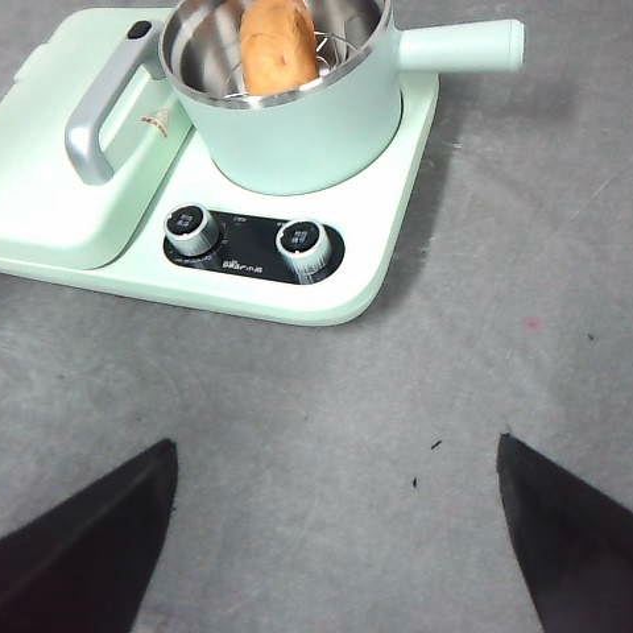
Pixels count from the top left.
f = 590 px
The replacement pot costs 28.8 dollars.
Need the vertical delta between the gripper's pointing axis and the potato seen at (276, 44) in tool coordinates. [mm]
Up: 96 millimetres.

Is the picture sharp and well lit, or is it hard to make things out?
It is brightly lit and clear enough to make out the main objects, though the pale surfaces look a bit washed out.

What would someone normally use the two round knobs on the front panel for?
They are normally turned to adjust the appliance's settings, such as its heat.

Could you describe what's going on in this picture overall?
A pale green cooking appliance sits on a grey surface, with a lidded section on the left and a small pot on the right holding a brownish-orange, potato-like item. Two control knobs are set in a black panel at the front. Dark gripper fingers reach in from the two lower corners.

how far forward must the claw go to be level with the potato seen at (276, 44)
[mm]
318 millimetres.

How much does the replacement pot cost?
28.8 dollars

